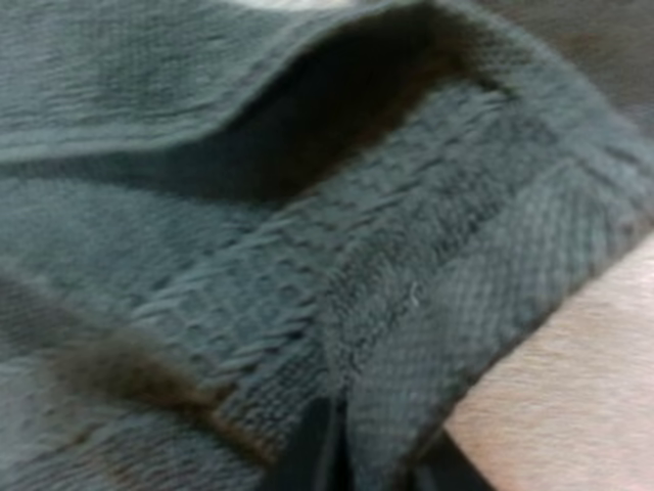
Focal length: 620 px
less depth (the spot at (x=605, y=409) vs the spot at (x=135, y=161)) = The spot at (x=135, y=161).
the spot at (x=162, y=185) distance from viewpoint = 6 in.
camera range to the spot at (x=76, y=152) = 6 in.
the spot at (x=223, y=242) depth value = 6 in.
